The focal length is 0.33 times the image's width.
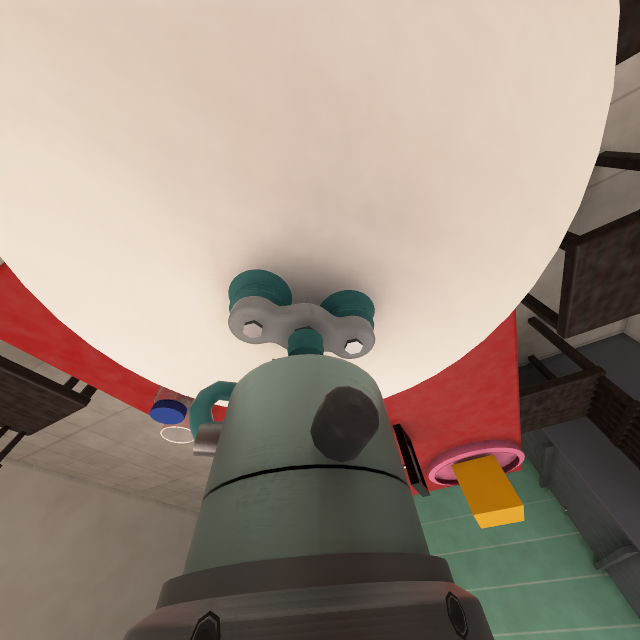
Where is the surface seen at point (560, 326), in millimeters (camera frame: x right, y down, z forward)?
(1052, 28, 1052)

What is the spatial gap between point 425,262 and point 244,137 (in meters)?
0.094

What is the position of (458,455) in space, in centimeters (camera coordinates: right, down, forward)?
(59.2, 57.9, 102.8)

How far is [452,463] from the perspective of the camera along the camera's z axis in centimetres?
113.8

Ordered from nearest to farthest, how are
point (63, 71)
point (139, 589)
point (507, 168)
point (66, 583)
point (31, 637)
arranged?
1. point (63, 71)
2. point (507, 168)
3. point (31, 637)
4. point (66, 583)
5. point (139, 589)

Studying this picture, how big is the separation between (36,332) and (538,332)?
8.244 feet

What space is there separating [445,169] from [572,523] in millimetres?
3112

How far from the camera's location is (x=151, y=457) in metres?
2.553

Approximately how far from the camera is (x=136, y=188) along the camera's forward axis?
9.3 cm

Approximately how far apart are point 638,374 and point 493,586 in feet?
6.198

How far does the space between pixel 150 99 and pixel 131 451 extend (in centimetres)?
332.8

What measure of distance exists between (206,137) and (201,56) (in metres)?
0.020

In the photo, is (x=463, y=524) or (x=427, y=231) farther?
(x=463, y=524)

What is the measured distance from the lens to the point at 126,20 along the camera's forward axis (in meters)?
0.068

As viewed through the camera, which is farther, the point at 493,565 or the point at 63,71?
the point at 493,565

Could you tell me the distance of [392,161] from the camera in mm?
93

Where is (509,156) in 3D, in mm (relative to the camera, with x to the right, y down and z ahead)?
(74, -64, 94)

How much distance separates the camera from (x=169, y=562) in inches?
124.57

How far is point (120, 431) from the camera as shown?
7.243ft

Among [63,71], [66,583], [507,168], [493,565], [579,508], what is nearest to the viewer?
[63,71]

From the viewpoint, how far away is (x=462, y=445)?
3.426 feet

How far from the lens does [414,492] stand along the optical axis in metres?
1.407

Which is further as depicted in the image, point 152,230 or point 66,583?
point 66,583
